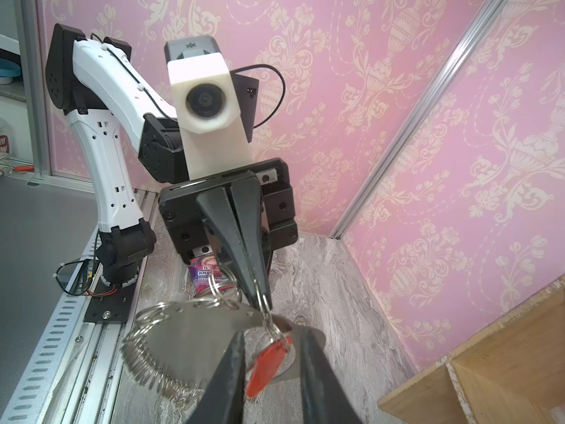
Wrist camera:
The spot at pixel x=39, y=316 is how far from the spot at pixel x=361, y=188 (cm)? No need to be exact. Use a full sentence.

Between the spot at pixel x=361, y=188 and the spot at pixel x=39, y=316, the distance is 96 cm.

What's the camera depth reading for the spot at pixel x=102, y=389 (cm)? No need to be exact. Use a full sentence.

From the lens, the spot at pixel x=102, y=389 is about 37 cm away.

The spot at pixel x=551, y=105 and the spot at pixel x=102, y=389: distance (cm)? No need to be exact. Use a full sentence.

Taking depth into account, the spot at pixel x=551, y=105 and the spot at pixel x=102, y=389 are 102 cm apart.

